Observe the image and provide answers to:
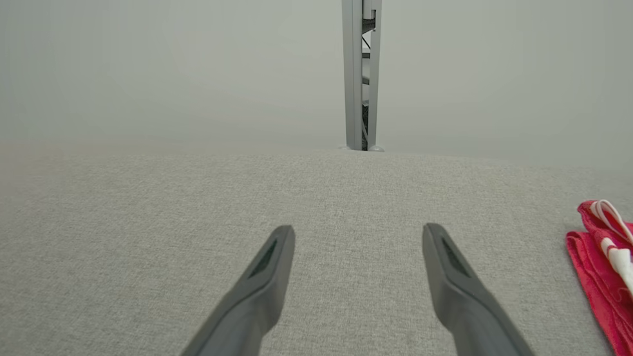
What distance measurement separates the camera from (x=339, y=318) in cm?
19.3

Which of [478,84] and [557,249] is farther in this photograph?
[478,84]

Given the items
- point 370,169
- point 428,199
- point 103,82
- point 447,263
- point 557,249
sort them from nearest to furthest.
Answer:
1. point 447,263
2. point 557,249
3. point 428,199
4. point 370,169
5. point 103,82

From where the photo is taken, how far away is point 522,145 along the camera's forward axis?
1.966 feet

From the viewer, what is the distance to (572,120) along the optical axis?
1.797 ft

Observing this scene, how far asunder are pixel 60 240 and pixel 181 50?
484mm

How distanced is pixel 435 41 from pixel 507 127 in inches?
8.76

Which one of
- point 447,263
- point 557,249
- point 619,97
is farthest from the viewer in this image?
point 619,97

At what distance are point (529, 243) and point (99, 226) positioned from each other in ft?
1.161

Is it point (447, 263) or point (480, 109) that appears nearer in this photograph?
point (447, 263)

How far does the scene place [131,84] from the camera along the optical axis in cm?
71.0

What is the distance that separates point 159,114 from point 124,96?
79mm

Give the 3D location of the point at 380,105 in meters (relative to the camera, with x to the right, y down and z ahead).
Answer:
(0.126, -0.145, 0.627)

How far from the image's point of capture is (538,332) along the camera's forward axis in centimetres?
17.7

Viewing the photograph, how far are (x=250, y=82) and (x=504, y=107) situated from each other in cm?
49.9

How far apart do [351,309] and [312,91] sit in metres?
0.512

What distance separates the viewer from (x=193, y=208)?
29.5 centimetres

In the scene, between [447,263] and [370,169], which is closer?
[447,263]

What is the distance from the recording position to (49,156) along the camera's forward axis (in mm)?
445

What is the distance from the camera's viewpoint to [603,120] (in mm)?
533

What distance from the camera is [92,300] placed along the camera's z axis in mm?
217

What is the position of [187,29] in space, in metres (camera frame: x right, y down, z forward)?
(-0.241, -0.279, 0.623)

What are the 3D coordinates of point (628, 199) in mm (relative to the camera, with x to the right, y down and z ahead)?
(325, 22, 293)
